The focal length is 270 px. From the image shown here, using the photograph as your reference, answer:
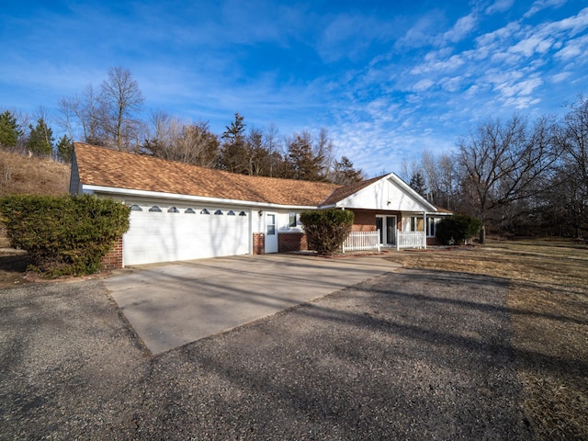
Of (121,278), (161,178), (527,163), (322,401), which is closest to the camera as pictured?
(322,401)

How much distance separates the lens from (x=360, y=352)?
11.0 ft

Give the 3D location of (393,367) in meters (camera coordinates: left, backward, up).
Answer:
(-1.10, -3.01, -1.63)

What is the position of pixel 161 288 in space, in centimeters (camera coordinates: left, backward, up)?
(322, -662, -164)

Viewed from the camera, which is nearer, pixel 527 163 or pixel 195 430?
pixel 195 430

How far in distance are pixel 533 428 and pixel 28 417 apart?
13.1ft

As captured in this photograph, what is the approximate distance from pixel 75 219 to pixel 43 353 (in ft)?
16.9

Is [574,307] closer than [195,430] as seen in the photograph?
No

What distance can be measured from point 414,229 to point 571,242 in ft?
62.8

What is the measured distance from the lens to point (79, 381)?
276 centimetres

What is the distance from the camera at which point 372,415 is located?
7.30 feet

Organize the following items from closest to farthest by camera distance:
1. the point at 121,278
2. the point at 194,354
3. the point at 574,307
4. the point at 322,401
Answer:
the point at 322,401, the point at 194,354, the point at 574,307, the point at 121,278

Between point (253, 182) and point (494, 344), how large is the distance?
1575cm

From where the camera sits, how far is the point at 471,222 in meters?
20.5

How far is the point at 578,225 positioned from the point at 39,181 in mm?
49839

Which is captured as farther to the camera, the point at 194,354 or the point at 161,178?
the point at 161,178

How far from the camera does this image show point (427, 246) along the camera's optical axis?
66.3 ft

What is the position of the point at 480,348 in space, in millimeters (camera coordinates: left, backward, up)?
(-2381, -3473, -1632)

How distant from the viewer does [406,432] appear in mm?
2045

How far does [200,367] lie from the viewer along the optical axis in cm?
299

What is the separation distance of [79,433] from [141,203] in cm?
941

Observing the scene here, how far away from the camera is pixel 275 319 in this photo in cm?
450

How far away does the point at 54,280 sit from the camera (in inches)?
280
